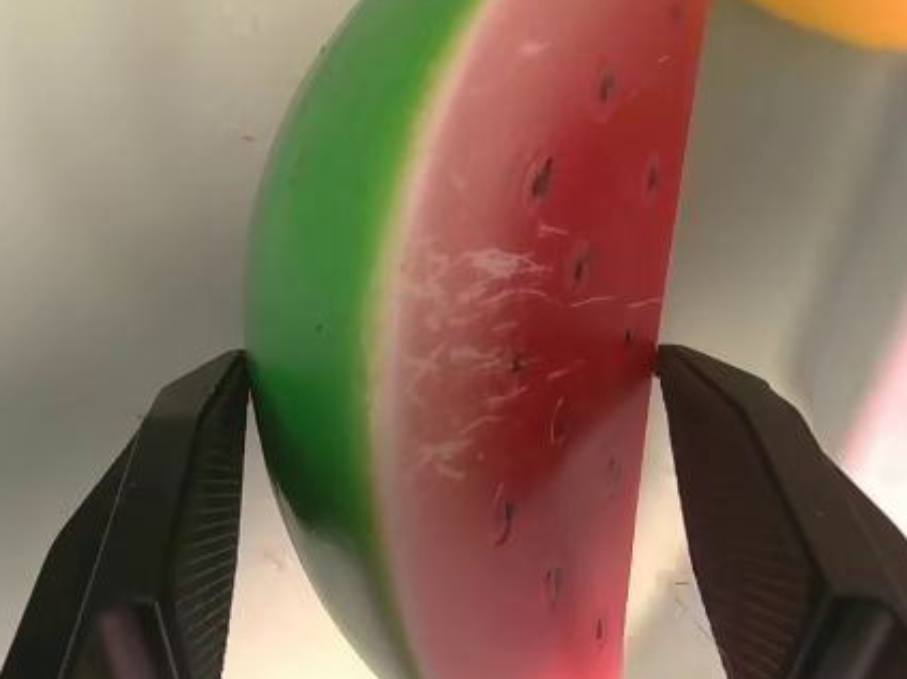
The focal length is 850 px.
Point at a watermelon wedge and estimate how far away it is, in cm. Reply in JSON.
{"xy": [466, 210], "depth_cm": 9.7}
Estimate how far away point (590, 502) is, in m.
0.13
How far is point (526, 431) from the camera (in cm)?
11.4
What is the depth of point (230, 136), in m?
0.17
